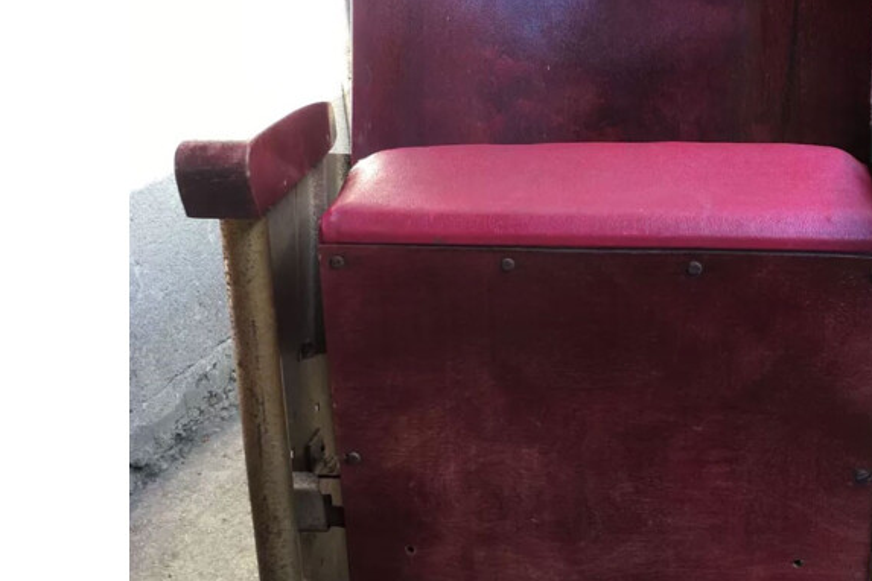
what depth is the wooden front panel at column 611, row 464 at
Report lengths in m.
1.32
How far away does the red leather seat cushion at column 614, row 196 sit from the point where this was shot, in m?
1.28
